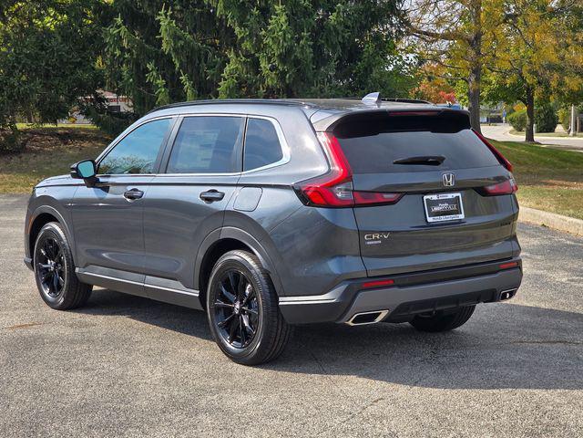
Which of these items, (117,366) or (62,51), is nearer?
(117,366)

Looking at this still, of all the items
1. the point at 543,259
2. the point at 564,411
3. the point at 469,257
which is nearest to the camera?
the point at 564,411

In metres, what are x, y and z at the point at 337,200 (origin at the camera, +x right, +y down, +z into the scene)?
(0.28, -0.11, 5.43)

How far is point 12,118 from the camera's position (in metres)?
26.3

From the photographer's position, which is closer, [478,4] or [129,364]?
[129,364]

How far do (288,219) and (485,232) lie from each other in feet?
4.55

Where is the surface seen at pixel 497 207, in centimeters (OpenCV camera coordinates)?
(142, -8, 612)

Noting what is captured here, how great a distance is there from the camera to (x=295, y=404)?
5102mm

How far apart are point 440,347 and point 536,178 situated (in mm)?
17796

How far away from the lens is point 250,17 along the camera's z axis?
22266mm

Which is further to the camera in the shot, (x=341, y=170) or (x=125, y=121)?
(x=125, y=121)

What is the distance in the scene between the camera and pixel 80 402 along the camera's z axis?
5156 mm

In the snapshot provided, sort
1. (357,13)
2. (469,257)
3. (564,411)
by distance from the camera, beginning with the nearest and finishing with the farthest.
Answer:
1. (564,411)
2. (469,257)
3. (357,13)

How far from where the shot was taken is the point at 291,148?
229 inches

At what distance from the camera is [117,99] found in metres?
28.1

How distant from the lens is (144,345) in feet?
21.5

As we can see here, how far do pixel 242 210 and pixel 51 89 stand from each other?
21.5m

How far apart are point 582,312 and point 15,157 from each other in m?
21.4

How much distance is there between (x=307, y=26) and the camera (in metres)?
22.0

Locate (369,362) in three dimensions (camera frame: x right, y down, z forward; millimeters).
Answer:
(525, 967, 6020)

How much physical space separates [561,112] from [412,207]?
6941 cm

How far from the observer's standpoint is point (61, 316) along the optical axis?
7.59m

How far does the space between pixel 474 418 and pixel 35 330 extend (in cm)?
370
